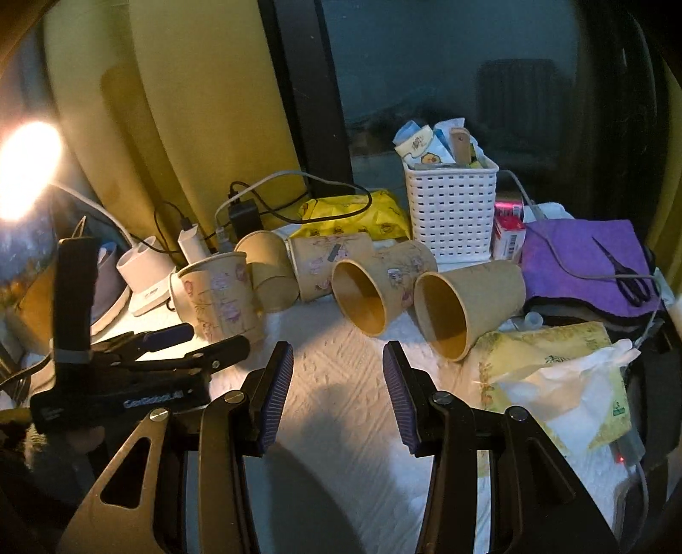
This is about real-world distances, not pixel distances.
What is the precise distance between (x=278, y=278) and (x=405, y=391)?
20.2 centimetres

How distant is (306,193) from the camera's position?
367mm

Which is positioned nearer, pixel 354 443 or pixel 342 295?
pixel 354 443

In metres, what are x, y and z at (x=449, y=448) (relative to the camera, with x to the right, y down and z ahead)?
(0.029, 0.045, 0.054)

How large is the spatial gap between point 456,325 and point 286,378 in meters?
0.164

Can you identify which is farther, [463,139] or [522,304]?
[463,139]

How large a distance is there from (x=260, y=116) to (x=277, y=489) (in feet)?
1.227

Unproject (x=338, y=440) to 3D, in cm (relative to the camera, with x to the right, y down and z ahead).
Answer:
(0.1, 12.0, 16.7)

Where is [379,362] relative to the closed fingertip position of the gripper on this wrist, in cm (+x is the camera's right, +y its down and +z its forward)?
(3.5, 3.5, 8.7)

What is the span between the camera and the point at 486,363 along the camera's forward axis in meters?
0.145

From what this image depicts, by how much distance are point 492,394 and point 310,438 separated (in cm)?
13.2

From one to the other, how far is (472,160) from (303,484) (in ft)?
1.127

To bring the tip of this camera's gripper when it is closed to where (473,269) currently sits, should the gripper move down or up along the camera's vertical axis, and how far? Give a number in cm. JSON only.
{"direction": "up", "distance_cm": 4.4}

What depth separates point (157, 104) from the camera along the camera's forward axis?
0.716ft

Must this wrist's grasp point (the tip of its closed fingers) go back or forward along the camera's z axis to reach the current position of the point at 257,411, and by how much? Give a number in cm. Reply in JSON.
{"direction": "back", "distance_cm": 5.6}

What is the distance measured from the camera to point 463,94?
1.044 feet

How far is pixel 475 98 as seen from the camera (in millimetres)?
319

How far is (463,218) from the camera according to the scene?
258mm

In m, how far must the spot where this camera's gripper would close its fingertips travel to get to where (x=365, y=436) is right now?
0.089

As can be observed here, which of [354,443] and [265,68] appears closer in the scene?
[354,443]

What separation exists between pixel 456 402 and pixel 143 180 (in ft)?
1.414

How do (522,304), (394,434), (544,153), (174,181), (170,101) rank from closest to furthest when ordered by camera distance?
(394,434), (522,304), (170,101), (174,181), (544,153)

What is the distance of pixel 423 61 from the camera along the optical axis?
0.286 m

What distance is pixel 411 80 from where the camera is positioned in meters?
0.306

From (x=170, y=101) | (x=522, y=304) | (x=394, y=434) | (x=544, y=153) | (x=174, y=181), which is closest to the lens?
(x=394, y=434)

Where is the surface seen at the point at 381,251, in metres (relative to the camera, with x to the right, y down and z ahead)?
(0.038, -0.024, 0.230)

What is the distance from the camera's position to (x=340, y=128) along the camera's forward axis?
0.335m
